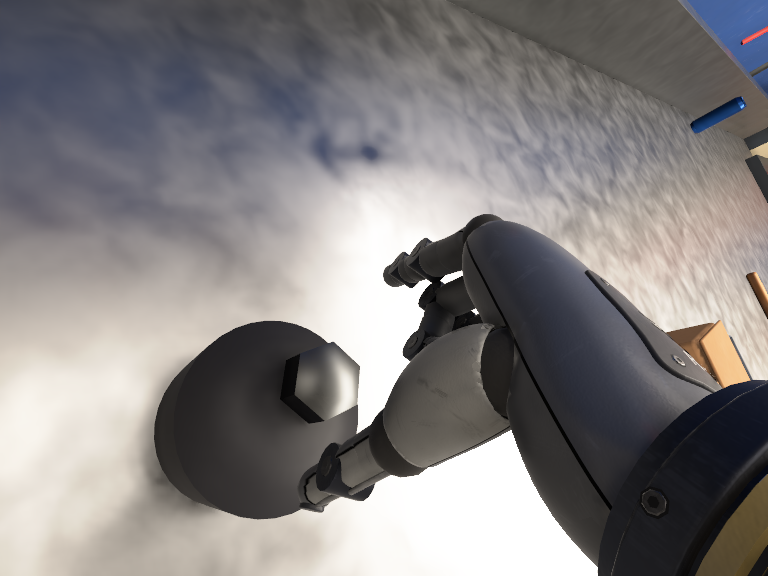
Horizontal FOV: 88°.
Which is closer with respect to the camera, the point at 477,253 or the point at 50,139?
the point at 477,253

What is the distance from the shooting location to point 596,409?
0.235 feet

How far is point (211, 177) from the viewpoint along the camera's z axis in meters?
0.335

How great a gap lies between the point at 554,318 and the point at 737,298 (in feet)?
5.065

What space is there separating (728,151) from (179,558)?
291.5 centimetres

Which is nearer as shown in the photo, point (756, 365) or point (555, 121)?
point (555, 121)

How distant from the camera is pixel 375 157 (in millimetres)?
464

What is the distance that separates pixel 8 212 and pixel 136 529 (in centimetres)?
20.8

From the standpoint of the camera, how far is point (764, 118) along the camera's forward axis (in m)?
2.418

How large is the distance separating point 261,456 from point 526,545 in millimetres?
334

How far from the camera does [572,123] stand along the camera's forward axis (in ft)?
2.910

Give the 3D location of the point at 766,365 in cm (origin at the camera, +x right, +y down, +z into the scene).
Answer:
(111.5, 22.6, 116.0)

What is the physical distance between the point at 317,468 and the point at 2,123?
1.005ft

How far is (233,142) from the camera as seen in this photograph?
1.177 ft

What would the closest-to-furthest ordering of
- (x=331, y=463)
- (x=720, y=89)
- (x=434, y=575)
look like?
1. (x=331, y=463)
2. (x=434, y=575)
3. (x=720, y=89)

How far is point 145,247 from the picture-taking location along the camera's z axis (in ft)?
0.940

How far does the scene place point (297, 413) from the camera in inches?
8.77

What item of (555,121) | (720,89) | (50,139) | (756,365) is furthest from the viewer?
(720,89)

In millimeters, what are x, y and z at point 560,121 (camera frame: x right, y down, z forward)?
(376, -355, 848)

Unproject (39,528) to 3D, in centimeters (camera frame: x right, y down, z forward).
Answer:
(-18.2, 12.7, 21.0)

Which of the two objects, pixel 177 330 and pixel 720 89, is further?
pixel 720 89

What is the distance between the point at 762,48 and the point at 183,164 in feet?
10.253

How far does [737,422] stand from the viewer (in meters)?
0.056
